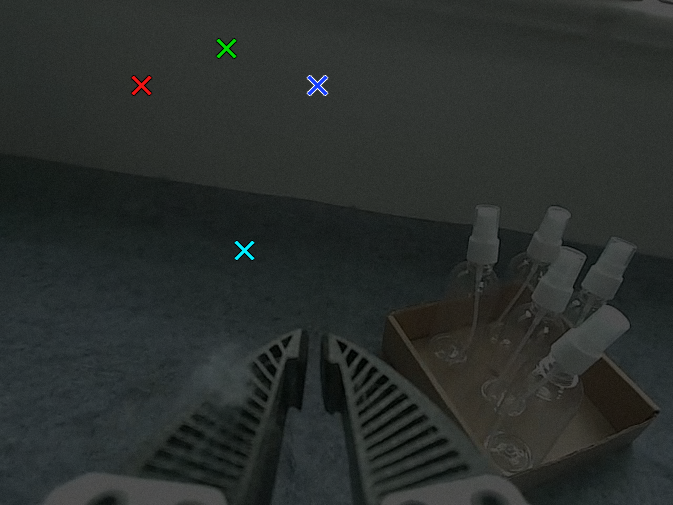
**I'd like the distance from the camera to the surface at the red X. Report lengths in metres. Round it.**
0.54 meters

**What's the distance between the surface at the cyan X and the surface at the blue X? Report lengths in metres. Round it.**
0.20 meters

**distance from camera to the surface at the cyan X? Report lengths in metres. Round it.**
0.50 meters

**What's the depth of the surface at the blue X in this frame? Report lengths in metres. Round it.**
0.52 meters

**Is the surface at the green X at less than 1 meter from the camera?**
yes

